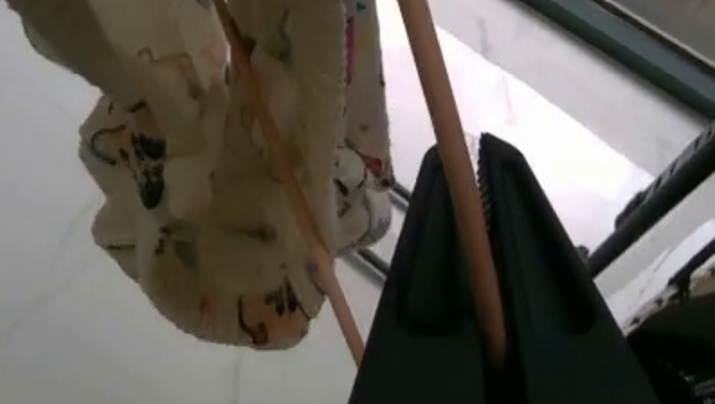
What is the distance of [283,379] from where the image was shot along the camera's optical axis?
101.0 cm

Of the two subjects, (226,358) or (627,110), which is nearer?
(226,358)

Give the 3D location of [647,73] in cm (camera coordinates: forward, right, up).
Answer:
(126.1, 66.7, 29.5)

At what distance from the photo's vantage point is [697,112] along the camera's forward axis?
123.9 centimetres

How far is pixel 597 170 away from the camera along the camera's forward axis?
3.886 feet

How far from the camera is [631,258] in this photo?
3.619 feet

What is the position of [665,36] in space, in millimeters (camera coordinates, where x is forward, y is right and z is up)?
(1259, 713, 380)

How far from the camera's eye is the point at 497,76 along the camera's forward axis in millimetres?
1284

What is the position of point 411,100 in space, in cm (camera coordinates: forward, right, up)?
(125.8, 12.1, 22.2)

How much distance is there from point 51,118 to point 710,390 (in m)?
1.32

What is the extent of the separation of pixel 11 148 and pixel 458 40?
947 millimetres

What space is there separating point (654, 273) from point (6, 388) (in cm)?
115.0

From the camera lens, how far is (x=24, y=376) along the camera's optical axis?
3.325 ft

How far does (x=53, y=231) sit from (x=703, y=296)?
1078mm

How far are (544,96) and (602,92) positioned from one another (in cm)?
13.9

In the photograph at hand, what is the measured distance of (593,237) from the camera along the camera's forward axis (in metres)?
1.12

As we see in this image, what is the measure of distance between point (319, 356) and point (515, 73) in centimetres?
74.7

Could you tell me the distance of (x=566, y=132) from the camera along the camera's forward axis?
1222mm

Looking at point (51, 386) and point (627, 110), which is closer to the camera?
point (51, 386)

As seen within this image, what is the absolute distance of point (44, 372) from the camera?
101.6cm
